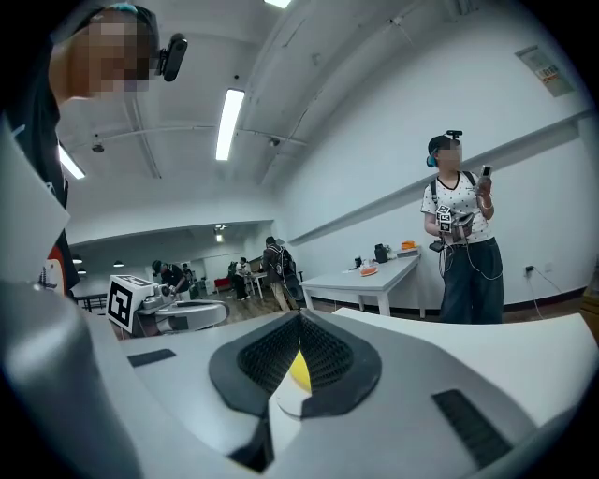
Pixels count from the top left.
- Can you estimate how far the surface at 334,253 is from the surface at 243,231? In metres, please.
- Straight line: 4.721 m.
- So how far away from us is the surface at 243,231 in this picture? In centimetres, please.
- Roughly 595.9 cm.
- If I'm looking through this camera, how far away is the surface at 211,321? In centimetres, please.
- It's about 17.2 cm away.
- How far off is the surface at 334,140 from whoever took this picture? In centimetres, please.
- About 187.2 cm from the camera.
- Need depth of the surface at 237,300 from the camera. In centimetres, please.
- I'd estimate 427.3 cm.
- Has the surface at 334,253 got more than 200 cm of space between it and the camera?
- yes
